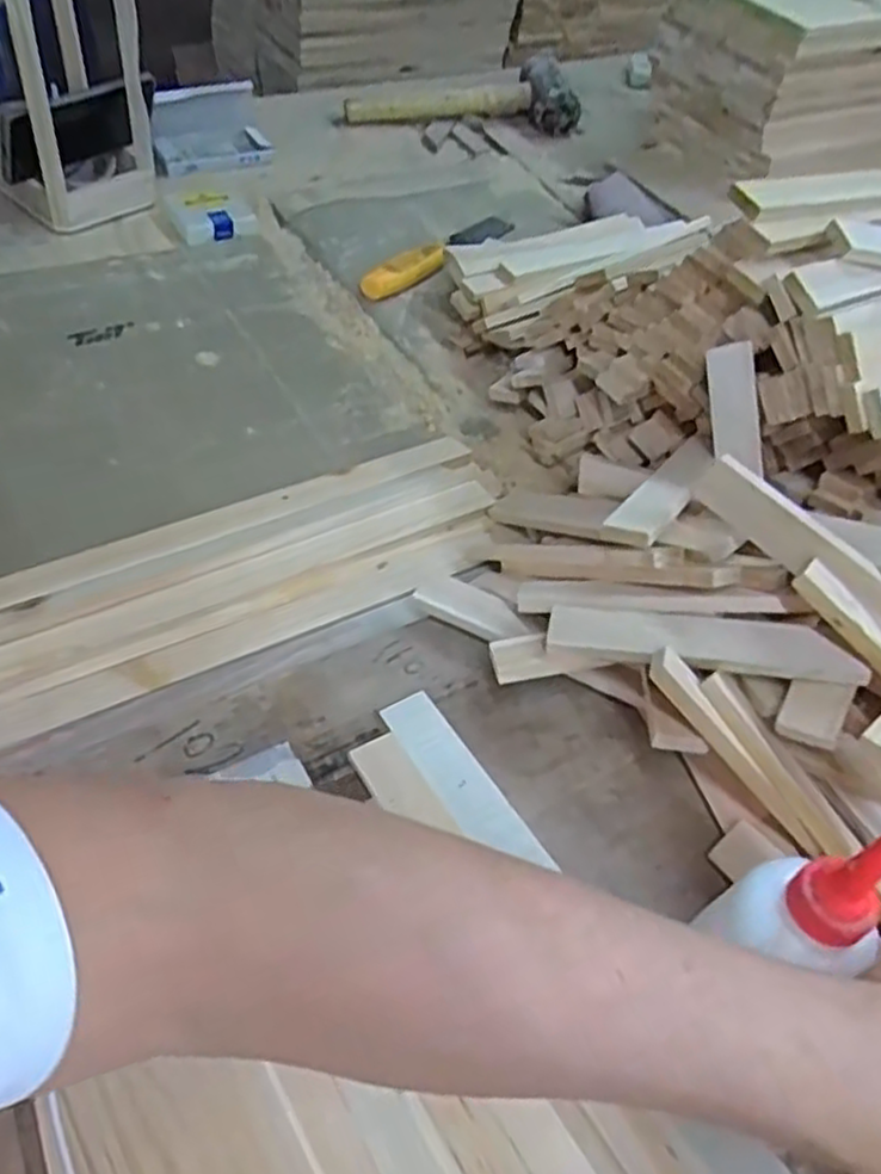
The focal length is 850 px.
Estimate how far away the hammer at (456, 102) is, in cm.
105.4
